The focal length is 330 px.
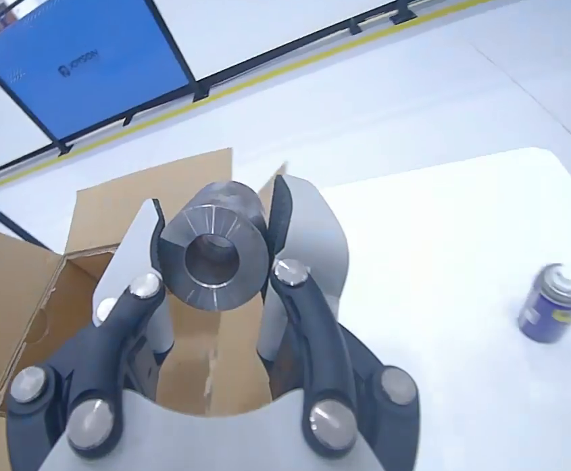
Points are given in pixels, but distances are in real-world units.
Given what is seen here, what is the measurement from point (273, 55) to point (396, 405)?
259.0 centimetres

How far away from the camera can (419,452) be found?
36.9 cm

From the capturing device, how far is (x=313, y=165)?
155.6cm

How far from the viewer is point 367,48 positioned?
1998 mm

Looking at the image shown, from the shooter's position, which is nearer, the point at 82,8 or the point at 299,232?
the point at 299,232

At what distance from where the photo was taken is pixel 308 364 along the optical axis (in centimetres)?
7.3

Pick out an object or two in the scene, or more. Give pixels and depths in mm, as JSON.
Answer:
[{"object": "can", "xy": [554, 303], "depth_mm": 338}, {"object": "cylinder", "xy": [181, 286], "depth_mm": 107}]

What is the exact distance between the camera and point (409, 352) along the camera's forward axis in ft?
1.38

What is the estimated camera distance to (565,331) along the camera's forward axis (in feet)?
1.25

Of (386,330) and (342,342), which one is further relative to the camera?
(386,330)

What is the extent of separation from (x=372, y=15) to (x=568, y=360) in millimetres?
2420

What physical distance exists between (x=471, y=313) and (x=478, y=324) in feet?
0.04

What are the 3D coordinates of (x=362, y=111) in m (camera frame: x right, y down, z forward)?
(0.392, -0.626, 1.671)

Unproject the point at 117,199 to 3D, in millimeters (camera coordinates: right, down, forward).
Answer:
(-259, -51, 470)

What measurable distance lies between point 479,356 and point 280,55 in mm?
2408

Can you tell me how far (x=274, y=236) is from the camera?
0.11 meters

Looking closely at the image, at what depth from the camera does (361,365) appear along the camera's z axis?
8.1cm

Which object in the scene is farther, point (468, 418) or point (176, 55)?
point (176, 55)
